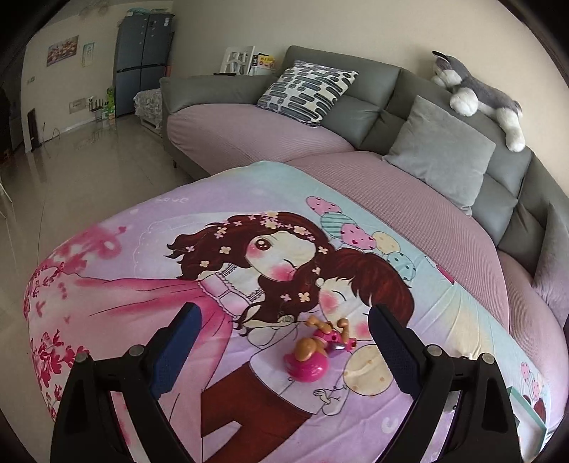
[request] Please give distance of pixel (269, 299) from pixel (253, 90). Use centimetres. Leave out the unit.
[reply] 130.3
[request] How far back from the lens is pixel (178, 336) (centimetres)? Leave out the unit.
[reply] 8.3
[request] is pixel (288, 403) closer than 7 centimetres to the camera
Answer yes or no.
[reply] No
